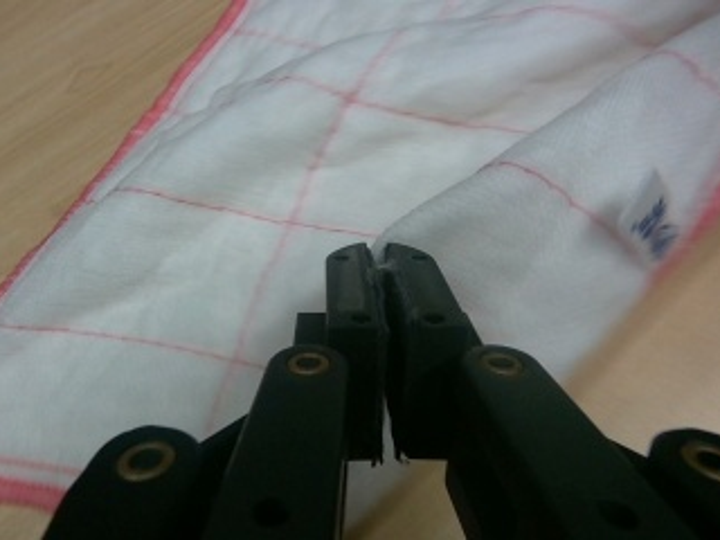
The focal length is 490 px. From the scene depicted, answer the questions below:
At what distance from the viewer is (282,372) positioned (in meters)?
0.07

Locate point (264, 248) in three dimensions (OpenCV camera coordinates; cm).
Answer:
(-2.9, -0.7, 14.8)

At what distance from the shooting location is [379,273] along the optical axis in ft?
0.32

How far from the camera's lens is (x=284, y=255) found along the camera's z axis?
0.481 feet

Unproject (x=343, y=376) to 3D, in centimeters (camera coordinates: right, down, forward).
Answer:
(-0.2, 1.5, 6.9)

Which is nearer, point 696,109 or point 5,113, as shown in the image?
point 696,109

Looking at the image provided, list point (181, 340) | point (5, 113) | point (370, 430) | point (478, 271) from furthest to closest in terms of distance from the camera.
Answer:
point (5, 113) > point (181, 340) > point (478, 271) > point (370, 430)

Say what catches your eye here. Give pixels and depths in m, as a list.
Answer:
- small blue-printed label (655,226): 0.115 m

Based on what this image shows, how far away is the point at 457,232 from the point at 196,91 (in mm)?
129

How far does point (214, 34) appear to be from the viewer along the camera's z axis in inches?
7.78

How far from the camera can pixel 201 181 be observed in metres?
0.14

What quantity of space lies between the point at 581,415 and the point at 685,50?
104 millimetres

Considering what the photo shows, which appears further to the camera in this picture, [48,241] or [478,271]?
[48,241]

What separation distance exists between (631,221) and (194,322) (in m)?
0.11

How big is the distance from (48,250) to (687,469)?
0.527 ft

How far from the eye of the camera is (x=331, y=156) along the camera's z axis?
0.15 m

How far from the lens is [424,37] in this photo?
155mm

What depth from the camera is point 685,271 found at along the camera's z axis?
128 mm
